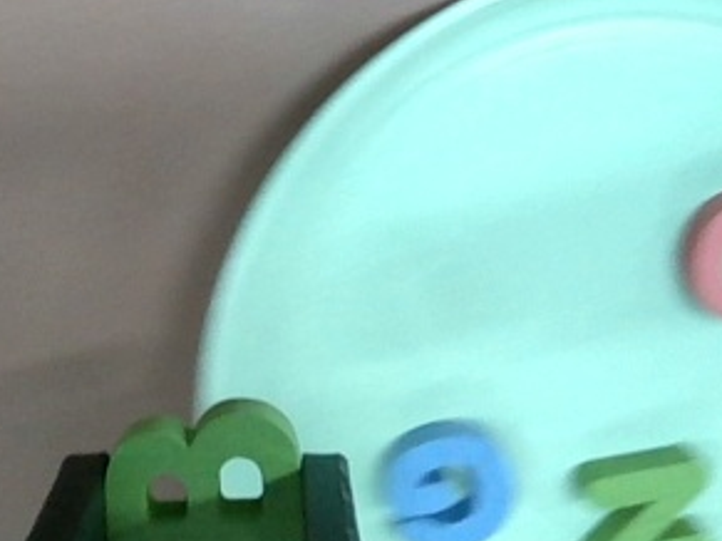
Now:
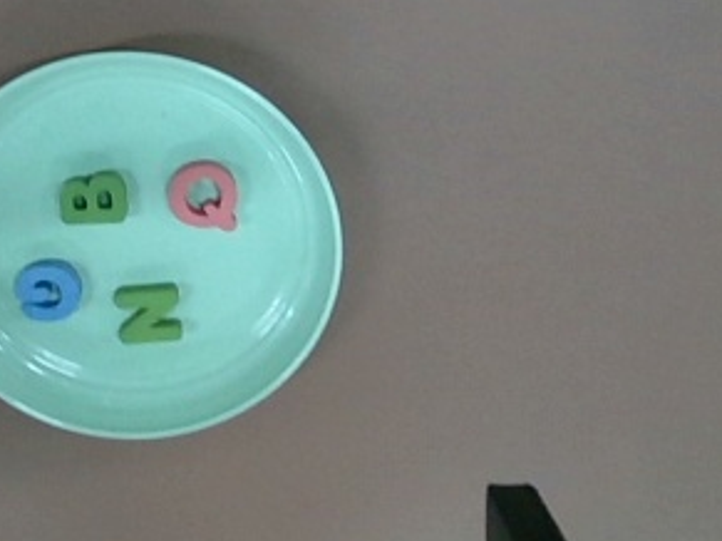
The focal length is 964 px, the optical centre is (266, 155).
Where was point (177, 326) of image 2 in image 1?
[698, 534]
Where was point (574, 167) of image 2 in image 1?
out of view
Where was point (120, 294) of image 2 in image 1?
[584, 479]
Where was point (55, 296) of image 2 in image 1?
[462, 497]
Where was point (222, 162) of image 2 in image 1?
out of view
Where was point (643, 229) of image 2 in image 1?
out of view
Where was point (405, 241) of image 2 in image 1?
out of view
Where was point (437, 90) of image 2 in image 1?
out of view
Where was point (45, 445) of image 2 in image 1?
out of view
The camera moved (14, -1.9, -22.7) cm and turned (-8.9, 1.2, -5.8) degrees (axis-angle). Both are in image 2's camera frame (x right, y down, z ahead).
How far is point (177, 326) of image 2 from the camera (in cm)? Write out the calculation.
Same point in image 1: (698, 534)
Lens distortion: small
Without the rotation = (698, 534) rotated by (8.9, -1.2, 5.8) degrees = (623, 405)
Disparity in x = 623 - 177 = 446 px
Pixels from centre = 623 - 266 = 357 px
Depth = (focal length * move right - pixels from centre * move ahead) / disparity = (964 * 14 - 357 * (-22.7)) / 446 = (13496 - (-8103.9)) / 446 = 21599.9 / 446 = 48.4 cm
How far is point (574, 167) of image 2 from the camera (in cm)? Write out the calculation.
Same point in image 1: out of view, so can't triangulate
Depth by eye: about 47.3 cm
